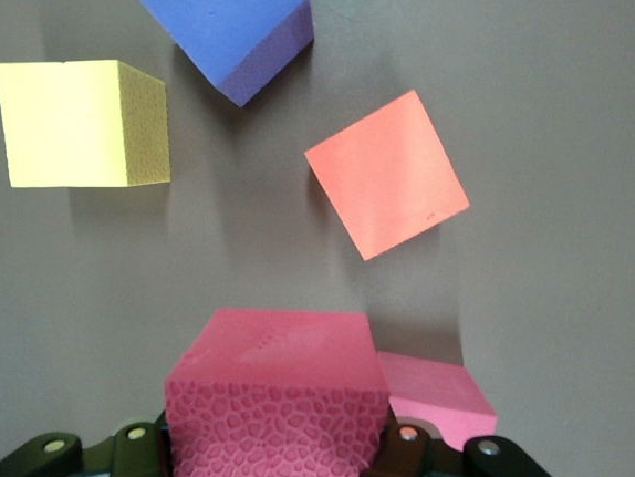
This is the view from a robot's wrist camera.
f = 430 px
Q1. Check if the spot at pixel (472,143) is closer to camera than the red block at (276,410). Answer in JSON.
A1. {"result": false}

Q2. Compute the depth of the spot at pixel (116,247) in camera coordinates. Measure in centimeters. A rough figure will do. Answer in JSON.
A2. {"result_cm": 28}

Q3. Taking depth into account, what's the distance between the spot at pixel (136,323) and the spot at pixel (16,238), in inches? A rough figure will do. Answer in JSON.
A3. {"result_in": 4}

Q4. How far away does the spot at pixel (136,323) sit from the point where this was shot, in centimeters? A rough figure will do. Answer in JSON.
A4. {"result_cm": 29}

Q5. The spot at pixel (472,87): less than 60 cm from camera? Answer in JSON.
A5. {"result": true}

